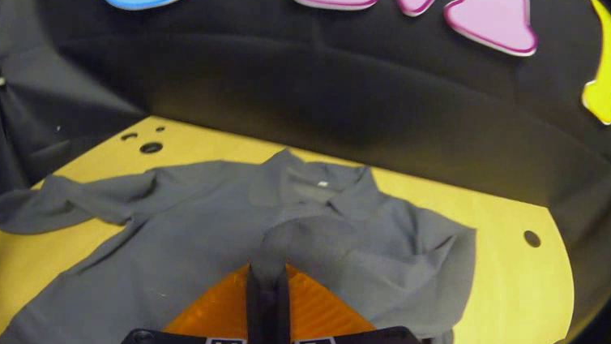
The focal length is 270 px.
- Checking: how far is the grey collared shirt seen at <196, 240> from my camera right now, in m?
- 0.306 m
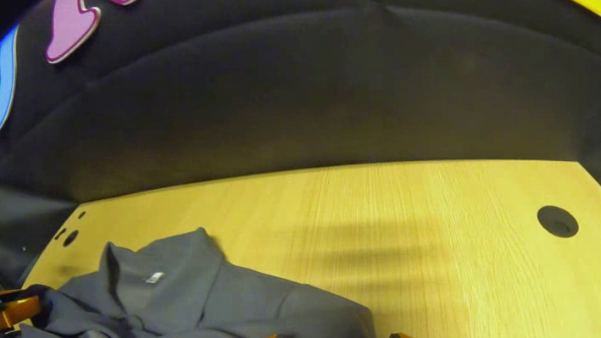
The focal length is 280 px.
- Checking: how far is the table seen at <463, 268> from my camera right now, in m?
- 0.177 m
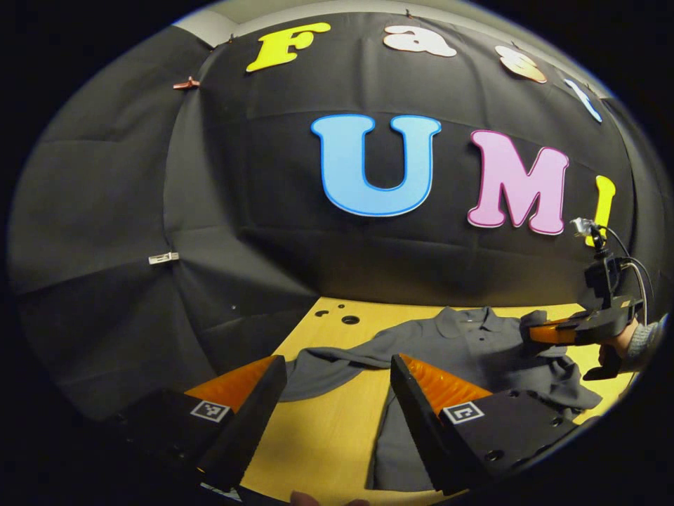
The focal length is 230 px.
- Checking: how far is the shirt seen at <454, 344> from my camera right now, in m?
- 0.473 m
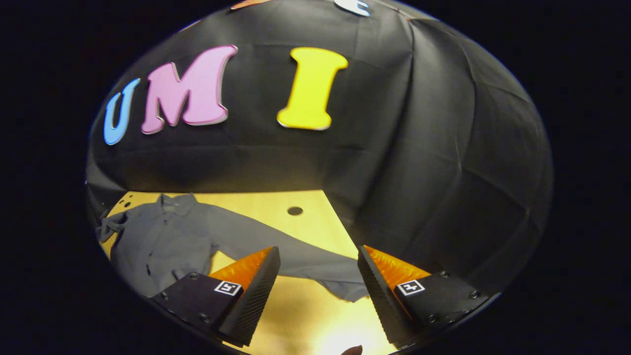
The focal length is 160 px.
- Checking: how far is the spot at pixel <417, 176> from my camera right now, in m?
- 0.467 m
